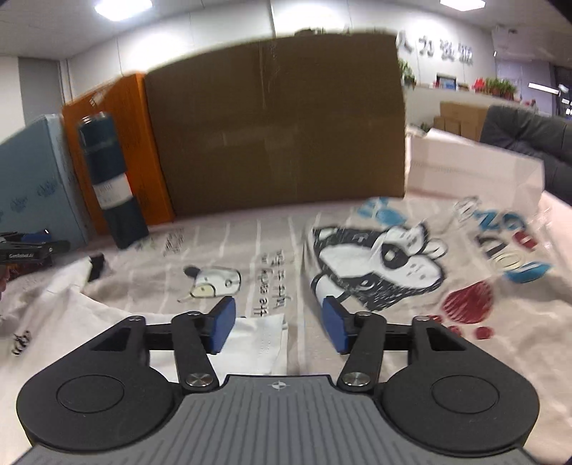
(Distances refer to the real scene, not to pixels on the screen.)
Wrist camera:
Length of the straight line joining pixel 458,69 and pixel 476,266?
About 5.20 m.

Which lies at the greater depth: pixel 292,254 or pixel 476,266?
The more distant is pixel 292,254.

From the camera's point of view, is pixel 458,69 or pixel 455,120 farther away?
Pixel 458,69 is further away.

Please report the distance between the lens and pixel 374,206.
Estimated at 0.36 m.

Tell me which of pixel 148,57 and pixel 425,100 sits nearer to the lens.
The closer one is pixel 425,100.

How far is it from pixel 292,254 over to pixel 148,57?
4.13 m

